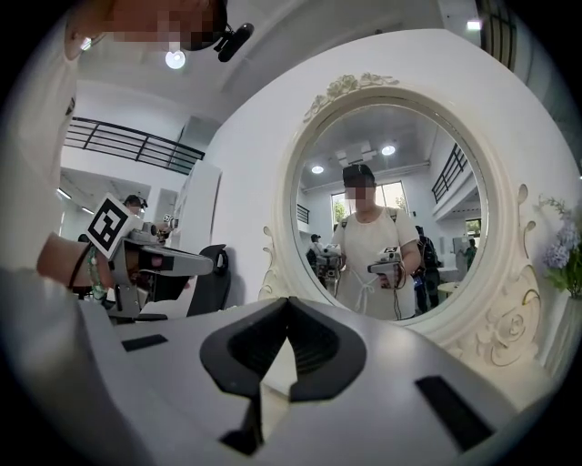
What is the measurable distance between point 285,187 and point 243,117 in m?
1.472

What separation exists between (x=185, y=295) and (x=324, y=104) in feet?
4.456

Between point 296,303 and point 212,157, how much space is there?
259.4cm

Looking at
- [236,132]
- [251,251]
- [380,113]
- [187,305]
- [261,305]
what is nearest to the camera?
[261,305]

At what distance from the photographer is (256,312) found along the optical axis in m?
0.076

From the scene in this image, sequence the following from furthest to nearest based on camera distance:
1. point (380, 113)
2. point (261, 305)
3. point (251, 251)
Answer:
point (251, 251) > point (380, 113) > point (261, 305)

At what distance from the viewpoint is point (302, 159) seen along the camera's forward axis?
0.396 meters

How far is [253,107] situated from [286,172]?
128.8 cm

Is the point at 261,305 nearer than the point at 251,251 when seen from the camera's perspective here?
Yes

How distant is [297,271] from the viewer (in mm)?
312

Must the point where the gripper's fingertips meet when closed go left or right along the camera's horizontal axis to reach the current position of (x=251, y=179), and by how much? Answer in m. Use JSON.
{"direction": "left", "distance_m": 0.226}

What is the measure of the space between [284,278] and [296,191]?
0.241m

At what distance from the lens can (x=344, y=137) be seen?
0.331 meters

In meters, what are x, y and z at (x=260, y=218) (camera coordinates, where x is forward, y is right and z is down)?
(0.619, -0.145, -0.051)

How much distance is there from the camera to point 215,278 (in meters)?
0.656

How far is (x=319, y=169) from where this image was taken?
0.365 m

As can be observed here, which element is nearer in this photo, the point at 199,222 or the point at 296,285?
the point at 296,285

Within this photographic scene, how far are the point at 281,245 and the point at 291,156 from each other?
268 millimetres

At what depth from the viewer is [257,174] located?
0.705 metres

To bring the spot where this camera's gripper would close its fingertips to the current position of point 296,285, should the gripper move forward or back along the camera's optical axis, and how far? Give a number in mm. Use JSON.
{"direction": "forward", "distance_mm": 195}

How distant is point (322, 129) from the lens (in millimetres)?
371

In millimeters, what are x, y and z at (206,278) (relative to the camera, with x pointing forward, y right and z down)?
(725, -513, 296)

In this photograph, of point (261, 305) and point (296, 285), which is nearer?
point (261, 305)

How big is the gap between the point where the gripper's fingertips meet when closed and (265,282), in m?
0.305

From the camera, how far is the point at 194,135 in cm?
331.8

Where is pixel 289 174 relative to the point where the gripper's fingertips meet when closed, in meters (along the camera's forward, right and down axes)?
(0.285, 0.000, -0.219)

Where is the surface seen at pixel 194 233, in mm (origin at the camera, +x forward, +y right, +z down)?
(974, -792, 29)
